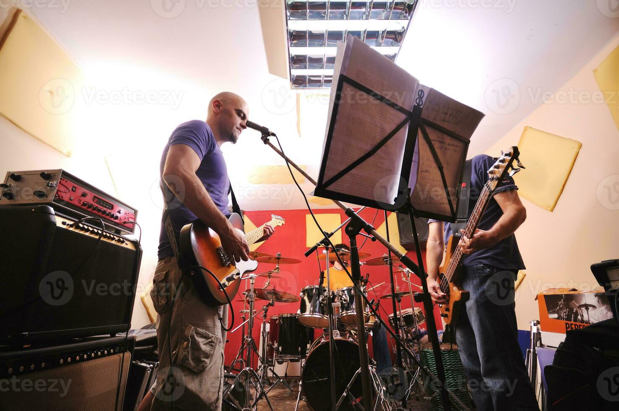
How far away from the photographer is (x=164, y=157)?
166 cm

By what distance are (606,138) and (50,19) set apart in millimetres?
5112

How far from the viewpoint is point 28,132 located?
2314 millimetres

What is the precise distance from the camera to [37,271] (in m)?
1.19

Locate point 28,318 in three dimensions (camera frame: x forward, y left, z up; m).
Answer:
(1.15, 1.12, -0.45)

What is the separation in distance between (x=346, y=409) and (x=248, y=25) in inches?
154

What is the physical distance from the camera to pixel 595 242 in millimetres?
2705

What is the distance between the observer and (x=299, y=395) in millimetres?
3139

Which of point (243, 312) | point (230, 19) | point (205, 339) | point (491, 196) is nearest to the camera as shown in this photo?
point (205, 339)

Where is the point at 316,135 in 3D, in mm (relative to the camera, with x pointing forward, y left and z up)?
(4090, -104, 989)

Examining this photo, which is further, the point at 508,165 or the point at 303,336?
the point at 303,336

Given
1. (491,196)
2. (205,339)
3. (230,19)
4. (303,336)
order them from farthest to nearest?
(303,336) > (230,19) > (491,196) > (205,339)

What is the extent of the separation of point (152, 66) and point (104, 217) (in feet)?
6.52

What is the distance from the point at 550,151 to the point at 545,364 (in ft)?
7.34

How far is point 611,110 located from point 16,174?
14.8ft

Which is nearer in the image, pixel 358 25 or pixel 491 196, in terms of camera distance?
pixel 491 196

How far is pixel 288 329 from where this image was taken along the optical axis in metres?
3.76

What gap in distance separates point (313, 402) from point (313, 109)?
337cm

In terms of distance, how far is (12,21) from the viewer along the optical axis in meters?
2.21

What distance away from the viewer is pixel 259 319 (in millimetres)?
5254

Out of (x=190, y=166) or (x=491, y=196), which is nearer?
(x=190, y=166)

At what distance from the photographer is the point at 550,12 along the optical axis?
8.31ft

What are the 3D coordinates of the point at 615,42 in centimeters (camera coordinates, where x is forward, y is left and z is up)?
(270, -286, 152)
